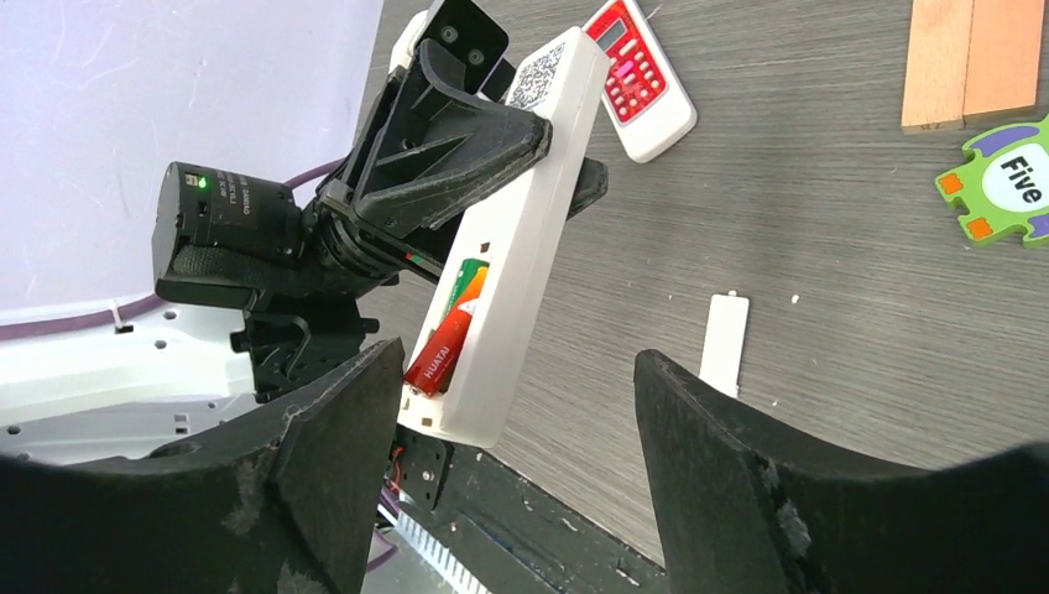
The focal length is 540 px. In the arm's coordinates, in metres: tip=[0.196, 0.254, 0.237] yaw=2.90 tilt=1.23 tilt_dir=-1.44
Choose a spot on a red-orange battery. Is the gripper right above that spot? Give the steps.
Red-orange battery: at (431, 365)
Where the gripper would land: (795, 382)
Gap right in the picture ≈ -0.022 m
Gap up in the picture ≈ -0.001 m
Picture right, in the arm's axes = (cos(yaw), sin(yaw)) = (cos(2.90), sin(2.90)) = (-0.971, 0.239)
Picture up, in the arm's axes = (-sin(yaw), cos(yaw)) = (-0.239, -0.971)
Move = gap right × picture right + gap up × picture up = -0.022 × (-0.971, 0.239) + (-0.001) × (-0.239, -0.971) = (0.022, -0.004) m
Target = tip + move = (0.196, 0.254) + (0.022, -0.004) = (0.218, 0.250) m
Distance to move = √(0.022² + (-0.004)²) = 0.022 m
Lined up (within 0.02 m)? 0.022 ≥ 0.02, so no
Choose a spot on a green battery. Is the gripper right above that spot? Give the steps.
Green battery: at (471, 265)
Where the gripper would land: (795, 382)
Gap right in the picture ≈ -0.022 m
Gap up in the picture ≈ 0.032 m
Picture right, in the arm's axes = (cos(yaw), sin(yaw)) = (cos(2.90), sin(2.90)) = (-0.971, 0.239)
Picture up, in the arm's axes = (-sin(yaw), cos(yaw)) = (-0.239, -0.971)
Move = gap right × picture right + gap up × picture up = -0.022 × (-0.971, 0.239) + 0.032 × (-0.239, -0.971) = (0.014, -0.036) m
Target = tip + move = (0.196, 0.254) + (0.014, -0.036) = (0.210, 0.218) m
Distance to move = √(0.014² + (-0.036)²) = 0.039 m
Lined up (within 0.02 m)? 0.039 ≥ 0.02, so no
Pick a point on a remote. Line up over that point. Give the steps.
Remote: at (646, 102)
Where the gripper would land: (795, 382)
Gap right in the picture ≈ -0.075 m
Gap up in the picture ≈ 0.197 m
Picture right, in the arm's axes = (cos(yaw), sin(yaw)) = (cos(2.90), sin(2.90)) = (-0.971, 0.239)
Picture up, in the arm's axes = (-sin(yaw), cos(yaw)) = (-0.239, -0.971)
Move = gap right × picture right + gap up × picture up = -0.075 × (-0.971, 0.239) + 0.197 × (-0.239, -0.971) = (0.026, -0.209) m
Target = tip + move = (0.196, 0.254) + (0.026, -0.209) = (0.222, 0.045) m
Distance to move = √(0.026² + (-0.209)²) = 0.211 m
Lined up to begin with (within 0.02 m)? 0.211 ≥ 0.02, so no
